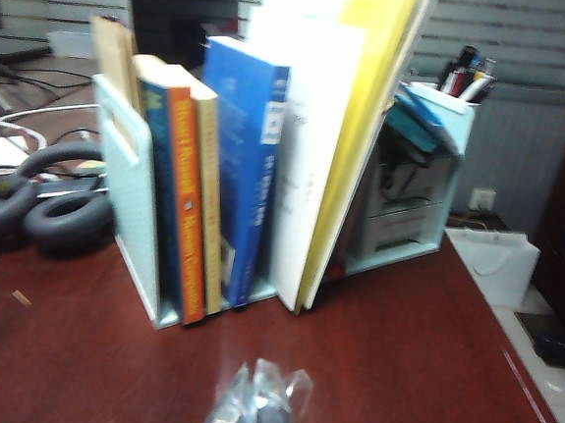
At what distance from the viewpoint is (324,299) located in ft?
1.52

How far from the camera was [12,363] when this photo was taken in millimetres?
366

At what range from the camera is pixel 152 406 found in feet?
1.10

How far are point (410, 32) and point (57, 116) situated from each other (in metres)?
0.85

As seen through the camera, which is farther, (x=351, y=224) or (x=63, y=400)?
(x=351, y=224)

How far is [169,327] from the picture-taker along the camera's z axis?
1.359ft

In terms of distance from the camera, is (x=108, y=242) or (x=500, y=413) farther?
(x=108, y=242)

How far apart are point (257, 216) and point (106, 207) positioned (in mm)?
219

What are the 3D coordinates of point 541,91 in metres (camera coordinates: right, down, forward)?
(0.969, -0.448, 1.652)

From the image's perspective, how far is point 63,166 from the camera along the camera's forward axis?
690 mm

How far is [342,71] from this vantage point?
1.146ft

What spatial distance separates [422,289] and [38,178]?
0.54 meters

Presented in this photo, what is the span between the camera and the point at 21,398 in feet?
1.10

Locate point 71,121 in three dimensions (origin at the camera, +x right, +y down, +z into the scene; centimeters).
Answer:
(-43.8, -18.8, 94.1)

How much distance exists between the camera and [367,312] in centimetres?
44.9

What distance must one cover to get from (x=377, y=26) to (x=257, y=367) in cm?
28.7

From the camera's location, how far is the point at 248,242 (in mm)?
409

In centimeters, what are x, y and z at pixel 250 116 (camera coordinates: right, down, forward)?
(-2.7, -8.0, 37.6)

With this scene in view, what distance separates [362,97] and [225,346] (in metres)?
0.24

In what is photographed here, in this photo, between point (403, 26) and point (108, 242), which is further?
point (108, 242)

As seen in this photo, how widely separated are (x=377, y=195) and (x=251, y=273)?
0.542 feet
